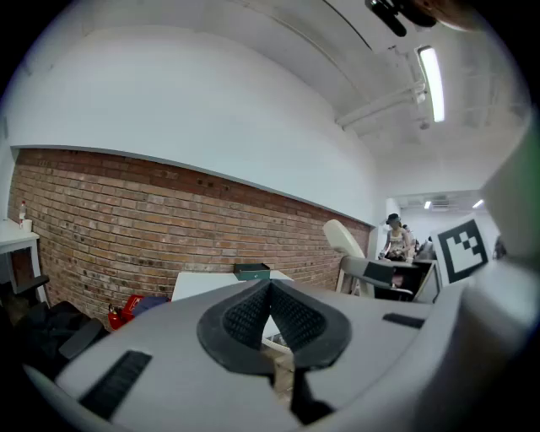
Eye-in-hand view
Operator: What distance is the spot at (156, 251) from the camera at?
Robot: 652 millimetres.
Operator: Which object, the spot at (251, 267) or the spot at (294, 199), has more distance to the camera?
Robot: The spot at (294, 199).
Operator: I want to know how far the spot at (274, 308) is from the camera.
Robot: 95 millimetres.
